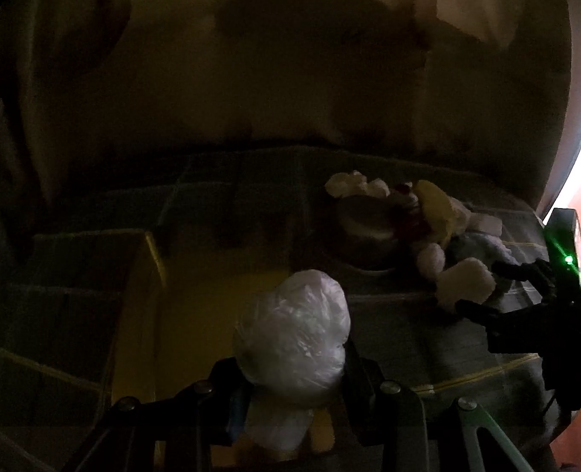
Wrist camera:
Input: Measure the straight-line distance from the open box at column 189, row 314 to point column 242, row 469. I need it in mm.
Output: 167mm.
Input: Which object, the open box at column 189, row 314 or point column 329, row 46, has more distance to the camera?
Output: Point column 329, row 46.
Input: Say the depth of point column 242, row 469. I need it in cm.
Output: 15.0cm.
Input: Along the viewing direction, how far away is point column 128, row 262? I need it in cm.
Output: 30.9cm.
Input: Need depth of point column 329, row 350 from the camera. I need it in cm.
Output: 9.4cm.
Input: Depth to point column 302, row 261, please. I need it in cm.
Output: 32.3cm.
